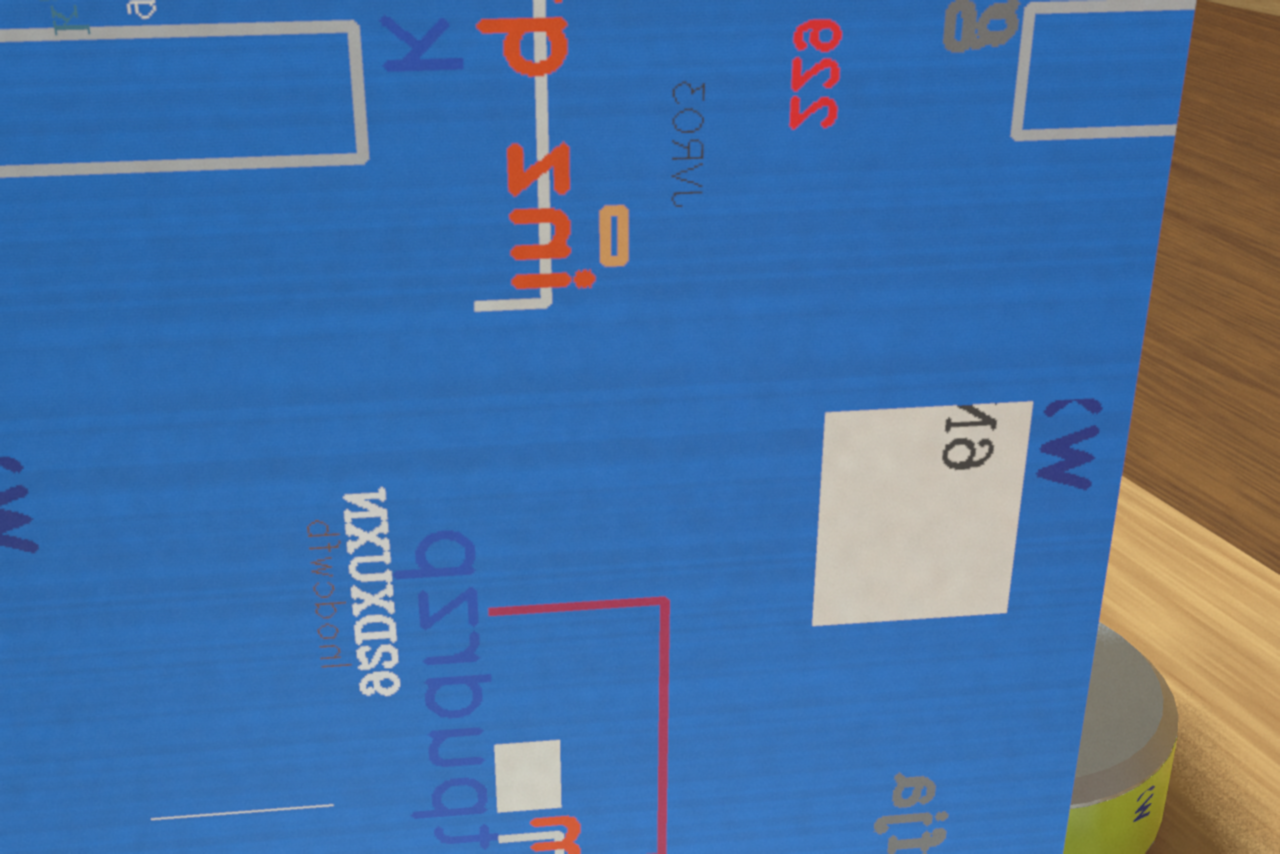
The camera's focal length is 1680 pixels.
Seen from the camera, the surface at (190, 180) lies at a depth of 22.4cm.
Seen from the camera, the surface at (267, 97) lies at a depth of 22.0cm.
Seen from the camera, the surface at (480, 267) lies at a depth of 23.4cm.
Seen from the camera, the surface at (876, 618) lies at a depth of 27.0cm.
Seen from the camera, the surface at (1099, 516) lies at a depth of 26.7cm.
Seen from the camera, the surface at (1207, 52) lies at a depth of 356.7cm.
